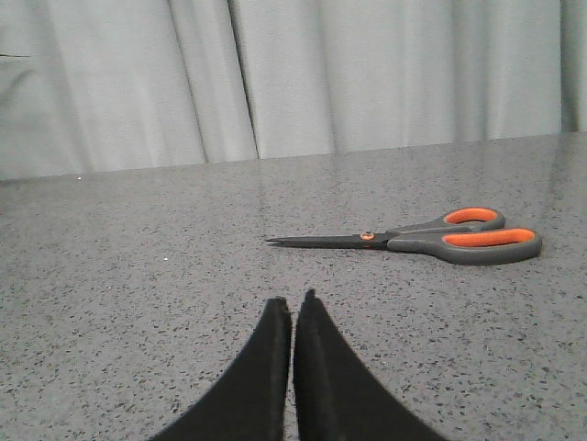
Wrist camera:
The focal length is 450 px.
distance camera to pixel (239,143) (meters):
0.603
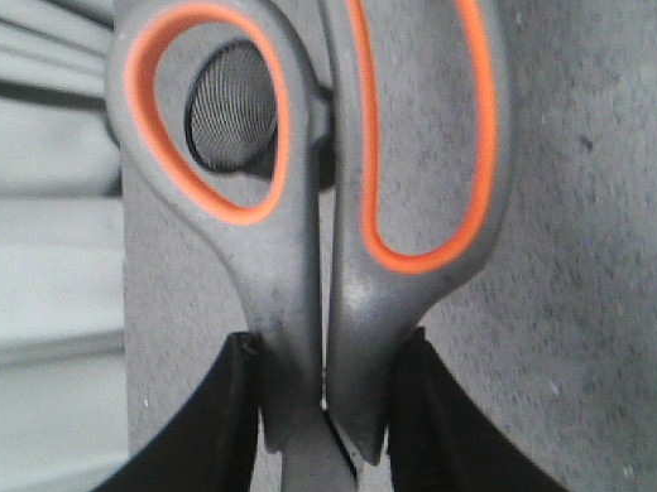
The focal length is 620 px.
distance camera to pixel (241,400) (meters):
0.089
